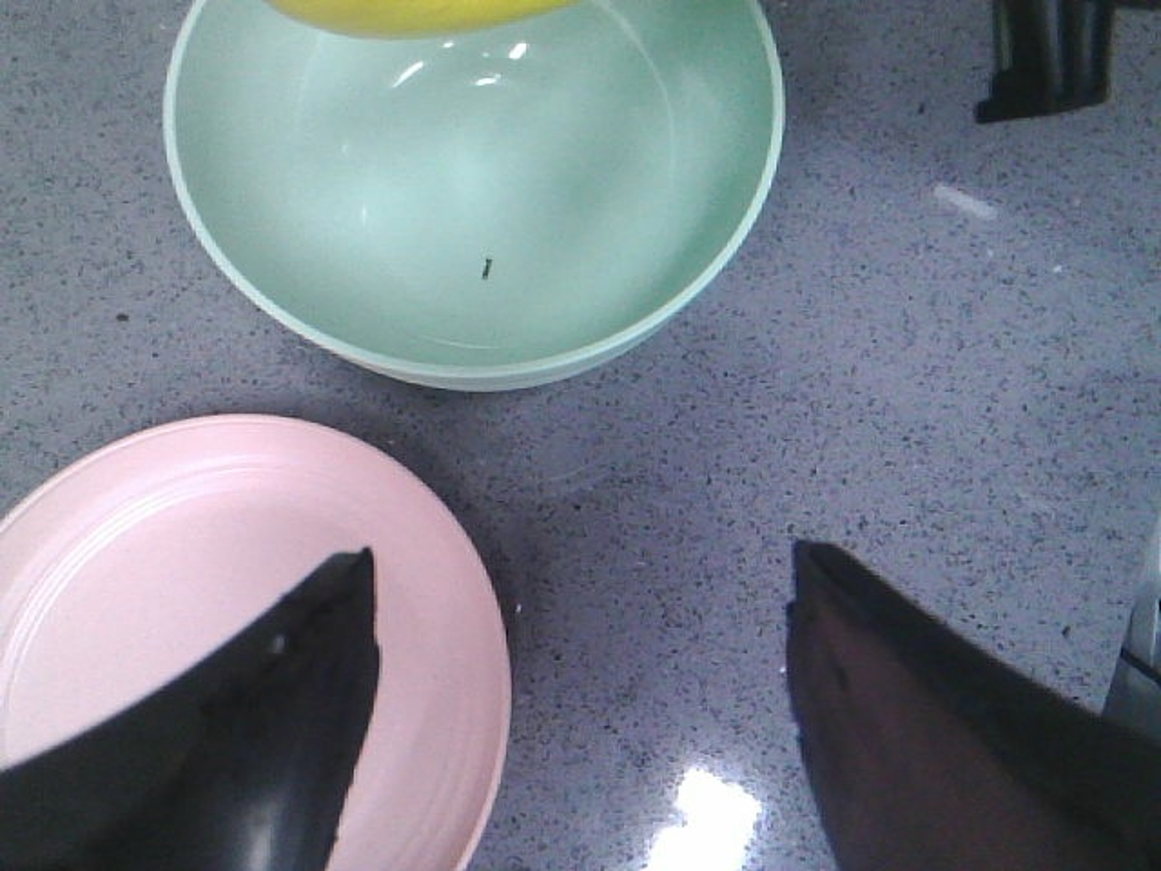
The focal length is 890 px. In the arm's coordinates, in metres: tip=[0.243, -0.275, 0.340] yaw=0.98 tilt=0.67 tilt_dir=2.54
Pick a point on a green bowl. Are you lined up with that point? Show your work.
Green bowl: at (481, 209)
Going straight down, the gripper lands at: (550, 677)
Gap right in the image ~ -0.037 m
Gap up in the image ~ 0.180 m
Image right, in the arm's axes = (cos(yaw), sin(yaw)) = (cos(0.98), sin(0.98)) = (0.557, 0.830)
Image up, in the arm's axes = (-sin(yaw), cos(yaw)) = (-0.830, 0.557)
Move = gap right * image right + gap up * image up = -0.037 * (0.557, 0.830) + 0.180 * (-0.830, 0.557) = (-0.170, 0.070) m
New position = tip + move = (0.243, -0.275) + (-0.170, 0.070) = (0.073, -0.205) m
Distance to move = sqrt((-0.170)**2 + 0.070**2) = 0.184 m
Lined up (within 0.02 m)? 0.184 >= 0.02, so no
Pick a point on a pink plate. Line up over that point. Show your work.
Pink plate: at (178, 530)
Going straight down, the gripper lands at: (550, 677)
Gap right in the image ~ -0.136 m
Gap up in the image ~ 0.047 m
Image right, in the arm's axes = (cos(yaw), sin(yaw)) = (cos(0.98), sin(0.98)) = (0.557, 0.830)
Image up, in the arm's axes = (-sin(yaw), cos(yaw)) = (-0.830, 0.557)
Move = gap right * image right + gap up * image up = -0.136 * (0.557, 0.830) + 0.047 * (-0.830, 0.557) = (-0.115, -0.087) m
New position = tip + move = (0.243, -0.275) + (-0.115, -0.087) = (0.128, -0.362) m
Distance to move = sqrt((-0.115)**2 + (-0.087)**2) = 0.144 m
Lined up already (within 0.02 m)? 0.144 >= 0.02, so no
